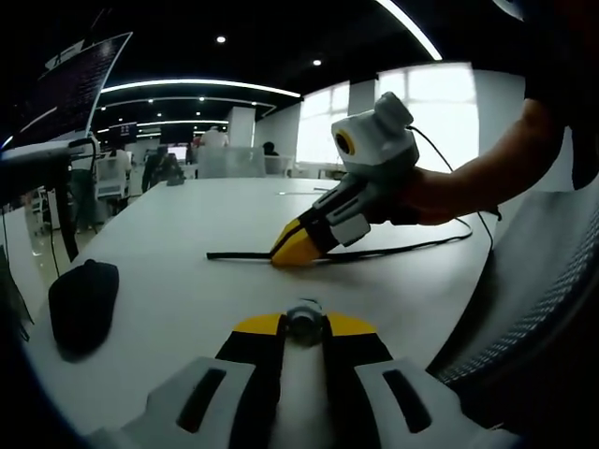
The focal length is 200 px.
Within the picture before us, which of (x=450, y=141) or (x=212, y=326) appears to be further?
(x=450, y=141)

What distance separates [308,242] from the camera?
0.182 m

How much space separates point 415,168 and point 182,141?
414.8 cm

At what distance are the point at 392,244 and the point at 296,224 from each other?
163 millimetres

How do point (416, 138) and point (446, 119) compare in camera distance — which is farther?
point (416, 138)

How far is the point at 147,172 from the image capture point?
2099 mm

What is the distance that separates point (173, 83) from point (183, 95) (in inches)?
31.96

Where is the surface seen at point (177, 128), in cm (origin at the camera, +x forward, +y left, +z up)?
(299.7, 248.7, 193.5)

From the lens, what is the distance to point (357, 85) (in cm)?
296.8

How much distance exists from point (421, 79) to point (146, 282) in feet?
11.435

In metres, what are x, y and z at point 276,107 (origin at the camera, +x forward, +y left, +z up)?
(5.422, 0.837, 3.768)

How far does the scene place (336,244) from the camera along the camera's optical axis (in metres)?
0.184

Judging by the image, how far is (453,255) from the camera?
9.91 inches

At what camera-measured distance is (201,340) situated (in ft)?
0.312

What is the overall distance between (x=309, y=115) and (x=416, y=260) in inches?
200.50

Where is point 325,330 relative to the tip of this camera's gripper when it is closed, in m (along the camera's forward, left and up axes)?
(-0.018, -0.009, 0.001)

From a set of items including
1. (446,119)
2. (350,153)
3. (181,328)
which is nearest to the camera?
(181,328)

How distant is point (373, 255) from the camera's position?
24.0 centimetres

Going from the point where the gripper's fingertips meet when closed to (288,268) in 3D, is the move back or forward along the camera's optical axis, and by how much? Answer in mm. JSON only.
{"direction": "forward", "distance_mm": 78}

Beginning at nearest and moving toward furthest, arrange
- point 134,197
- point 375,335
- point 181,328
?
point 375,335
point 181,328
point 134,197

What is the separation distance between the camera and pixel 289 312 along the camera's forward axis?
0.117 m

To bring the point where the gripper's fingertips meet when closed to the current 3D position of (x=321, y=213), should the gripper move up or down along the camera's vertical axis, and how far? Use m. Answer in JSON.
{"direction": "up", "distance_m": 0.072}

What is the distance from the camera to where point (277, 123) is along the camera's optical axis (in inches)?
225.41

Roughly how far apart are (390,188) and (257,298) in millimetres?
146

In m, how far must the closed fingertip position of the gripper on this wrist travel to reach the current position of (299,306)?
0.010

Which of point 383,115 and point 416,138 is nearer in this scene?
point 383,115

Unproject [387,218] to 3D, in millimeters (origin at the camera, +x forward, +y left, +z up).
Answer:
(183, -82, 8)
